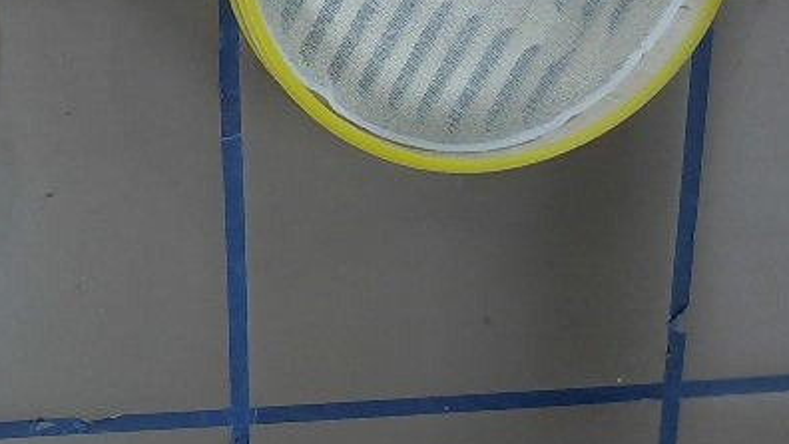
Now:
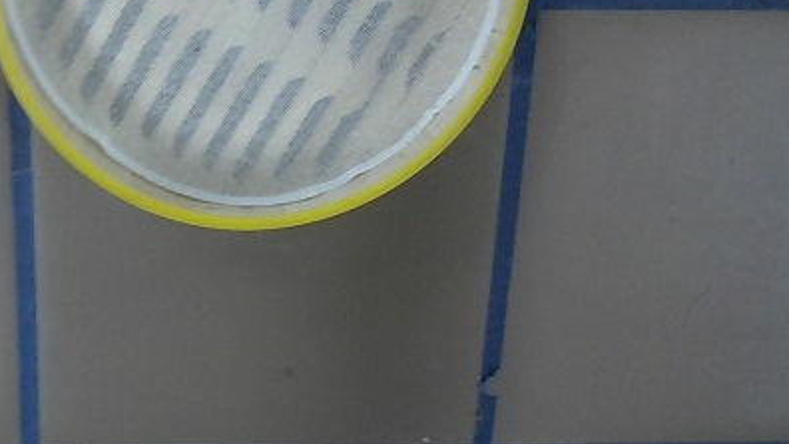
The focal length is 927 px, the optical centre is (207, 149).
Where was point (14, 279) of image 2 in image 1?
[224, 243]
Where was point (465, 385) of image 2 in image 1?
[656, 323]
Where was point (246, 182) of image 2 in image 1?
[461, 130]
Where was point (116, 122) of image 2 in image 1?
[336, 79]
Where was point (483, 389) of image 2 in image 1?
[673, 326]
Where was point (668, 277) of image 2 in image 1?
out of view
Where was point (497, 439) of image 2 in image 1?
[687, 375]
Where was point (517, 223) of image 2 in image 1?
[703, 162]
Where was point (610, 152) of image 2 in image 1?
out of view
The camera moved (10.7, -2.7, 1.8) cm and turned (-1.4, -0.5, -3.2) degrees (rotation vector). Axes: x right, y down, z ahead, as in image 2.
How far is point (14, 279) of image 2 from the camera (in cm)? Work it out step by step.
In image 1: (224, 243)
Lens distortion: small
Without the rotation = (224, 243) rotated by (1.4, 0.5, 3.2) degrees = (227, 221)
Disparity in x = 227 - 14 = 213 px
Pixels from centre = 227 - 207 = 20 px
Depth = (focal length × move right - pixels from centre × move ahead) / disparity = (927 × 10.7 - 20 × 1.8) / 213 = (9918.9 - 36) / 213 = 9882.9 / 213 = 46.4 cm
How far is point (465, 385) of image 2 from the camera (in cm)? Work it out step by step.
In image 1: (656, 323)
Lens distortion: small
Without the rotation = (656, 323) rotated by (1.4, 0.5, 3.2) degrees = (654, 325)
Disparity in x = 654 - 465 = 189 px
Pixels from centre = 654 - 207 = 447 px
Depth = (focal length × move right - pixels from centre × move ahead) / disparity = (927 × 10.7 - 447 × 1.8) / 189 = (9918.9 - 804.6) / 189 = 9114.3 / 189 = 48.2 cm
